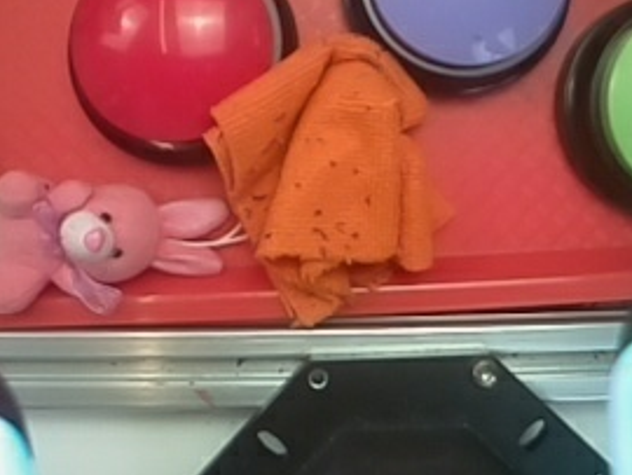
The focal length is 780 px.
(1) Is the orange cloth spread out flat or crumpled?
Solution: Crumpled
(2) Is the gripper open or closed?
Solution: Open
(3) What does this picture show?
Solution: A pink plush bunny, a crumpled orange cloth and large round colored buttons sit on a red surface, with a metal rail and a black plate in front.
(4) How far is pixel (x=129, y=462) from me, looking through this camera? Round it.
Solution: 30 centimeters
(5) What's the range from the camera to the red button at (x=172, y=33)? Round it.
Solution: 27 centimeters
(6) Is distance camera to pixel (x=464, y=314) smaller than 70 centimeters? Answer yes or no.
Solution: yes
